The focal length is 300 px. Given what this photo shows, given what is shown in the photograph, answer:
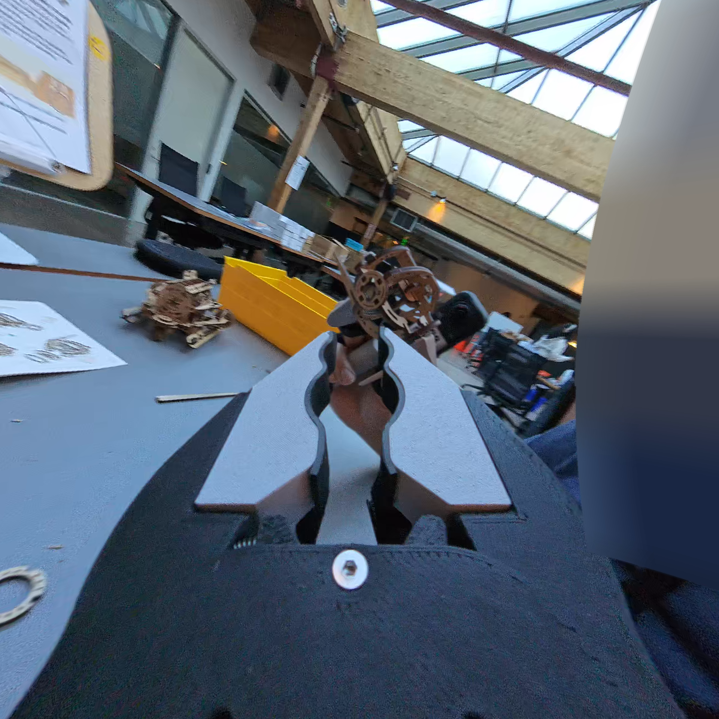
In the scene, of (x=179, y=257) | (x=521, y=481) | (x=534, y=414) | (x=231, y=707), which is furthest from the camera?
(x=534, y=414)

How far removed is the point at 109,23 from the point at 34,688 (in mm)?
5218

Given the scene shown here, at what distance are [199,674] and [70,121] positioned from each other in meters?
0.601

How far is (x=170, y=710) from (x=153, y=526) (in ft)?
0.100

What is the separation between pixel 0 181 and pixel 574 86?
757.1cm

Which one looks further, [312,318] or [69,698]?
[312,318]

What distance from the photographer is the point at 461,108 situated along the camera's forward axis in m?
3.781

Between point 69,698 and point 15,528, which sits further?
point 15,528

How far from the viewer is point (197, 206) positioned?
2148mm

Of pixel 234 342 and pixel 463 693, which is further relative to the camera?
pixel 234 342

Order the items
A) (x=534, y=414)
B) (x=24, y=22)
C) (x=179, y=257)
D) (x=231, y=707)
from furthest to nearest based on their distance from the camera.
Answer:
1. (x=534, y=414)
2. (x=179, y=257)
3. (x=24, y=22)
4. (x=231, y=707)

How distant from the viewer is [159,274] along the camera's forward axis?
62.2 cm

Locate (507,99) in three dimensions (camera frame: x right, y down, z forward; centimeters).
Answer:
(179.3, -314.5, 364.2)

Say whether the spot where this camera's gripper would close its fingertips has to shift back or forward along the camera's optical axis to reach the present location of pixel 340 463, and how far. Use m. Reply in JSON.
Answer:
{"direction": "forward", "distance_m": 0.207}

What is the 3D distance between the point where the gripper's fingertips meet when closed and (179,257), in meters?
0.673

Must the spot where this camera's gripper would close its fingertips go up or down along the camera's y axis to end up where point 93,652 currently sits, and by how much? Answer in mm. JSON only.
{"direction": "down", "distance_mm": 58}

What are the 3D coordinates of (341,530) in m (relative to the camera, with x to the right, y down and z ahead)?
(-0.016, 0.156, 0.277)

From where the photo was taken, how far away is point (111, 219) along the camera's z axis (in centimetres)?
371.7

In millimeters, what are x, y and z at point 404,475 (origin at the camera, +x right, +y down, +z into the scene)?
(10, 27, 69)

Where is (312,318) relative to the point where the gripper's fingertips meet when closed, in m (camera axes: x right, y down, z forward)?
(-0.083, -0.058, 0.382)

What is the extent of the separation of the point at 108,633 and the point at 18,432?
0.262 metres

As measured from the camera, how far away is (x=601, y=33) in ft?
14.750

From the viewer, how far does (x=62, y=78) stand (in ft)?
1.217

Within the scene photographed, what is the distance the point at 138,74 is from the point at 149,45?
33.2 centimetres

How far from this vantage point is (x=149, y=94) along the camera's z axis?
12.008 feet

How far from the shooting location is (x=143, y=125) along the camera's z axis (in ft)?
12.356

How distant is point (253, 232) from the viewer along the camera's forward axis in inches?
101.80
